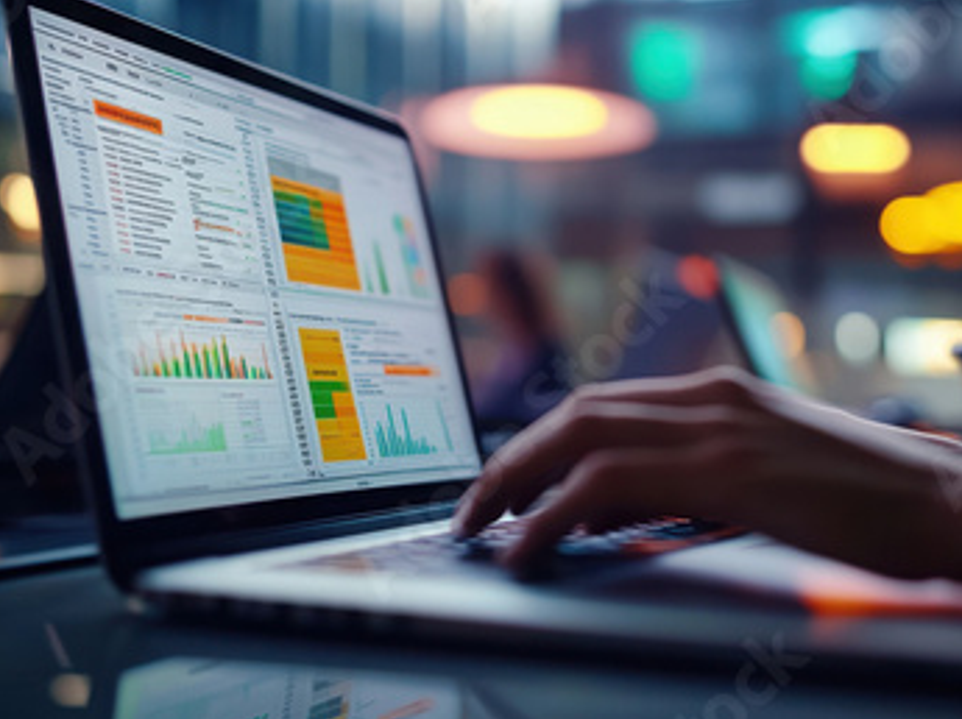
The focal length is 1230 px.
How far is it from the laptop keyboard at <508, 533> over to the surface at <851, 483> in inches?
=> 6.9 inches
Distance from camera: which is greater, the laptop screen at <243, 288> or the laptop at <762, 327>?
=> the laptop
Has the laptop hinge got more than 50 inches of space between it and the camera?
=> nope
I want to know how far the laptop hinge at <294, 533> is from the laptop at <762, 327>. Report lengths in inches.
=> 33.0 inches
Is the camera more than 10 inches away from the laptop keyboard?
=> yep
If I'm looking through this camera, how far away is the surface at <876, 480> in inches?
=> 17.2 inches
